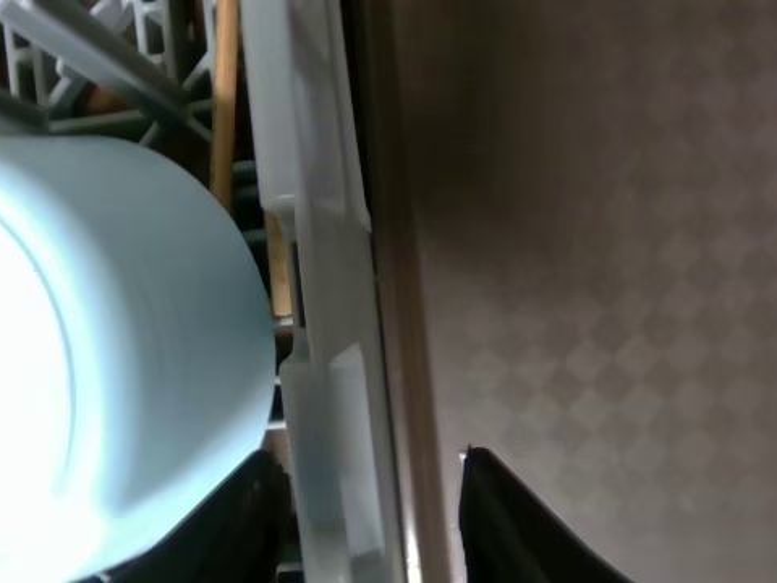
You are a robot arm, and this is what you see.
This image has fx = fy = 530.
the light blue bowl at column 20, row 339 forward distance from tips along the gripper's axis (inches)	0.5
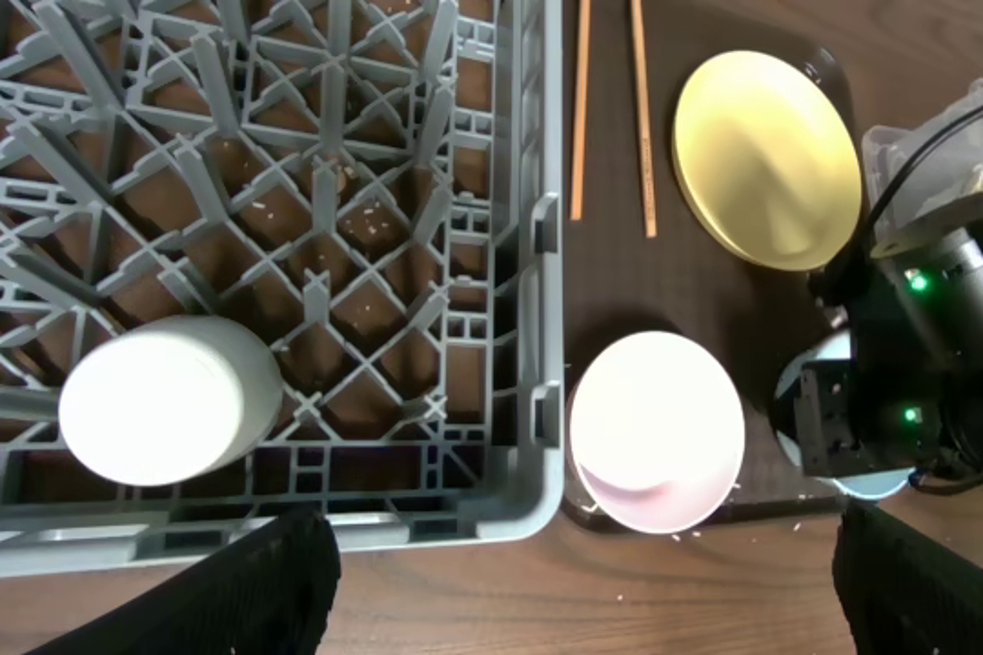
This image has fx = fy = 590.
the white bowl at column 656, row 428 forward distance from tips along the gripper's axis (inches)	10.3
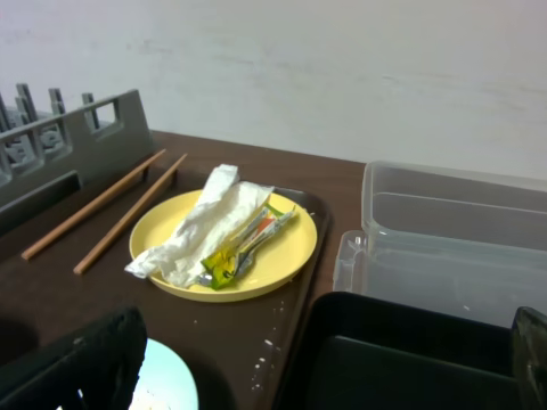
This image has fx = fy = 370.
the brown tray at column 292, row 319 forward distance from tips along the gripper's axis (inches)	6.7
